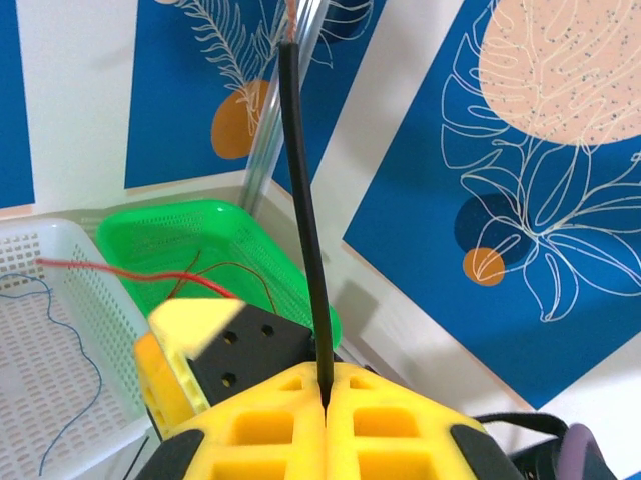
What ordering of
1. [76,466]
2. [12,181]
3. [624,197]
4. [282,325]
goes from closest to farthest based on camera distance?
[282,325], [76,466], [624,197], [12,181]

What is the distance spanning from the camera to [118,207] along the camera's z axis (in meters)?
0.65

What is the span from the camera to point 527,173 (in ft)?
1.69

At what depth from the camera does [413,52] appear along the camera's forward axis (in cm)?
57.3

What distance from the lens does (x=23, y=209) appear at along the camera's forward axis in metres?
0.54

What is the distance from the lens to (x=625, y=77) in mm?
430

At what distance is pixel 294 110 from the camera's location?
2.63 inches

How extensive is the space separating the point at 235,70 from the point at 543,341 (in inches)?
24.63

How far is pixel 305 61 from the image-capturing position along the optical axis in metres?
0.69

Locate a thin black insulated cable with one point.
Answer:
(305, 220)

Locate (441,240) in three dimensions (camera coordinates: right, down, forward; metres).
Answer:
(0.188, 0.002, 0.617)

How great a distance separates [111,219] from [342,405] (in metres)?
0.64

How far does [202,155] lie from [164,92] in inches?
5.81

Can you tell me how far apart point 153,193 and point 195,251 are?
13.4 cm

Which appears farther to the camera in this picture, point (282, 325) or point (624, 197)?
point (624, 197)

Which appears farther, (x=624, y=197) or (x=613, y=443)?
(x=613, y=443)

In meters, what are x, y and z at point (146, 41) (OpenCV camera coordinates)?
(-0.229, -0.260, 0.512)

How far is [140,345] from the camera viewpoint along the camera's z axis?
0.654 ft
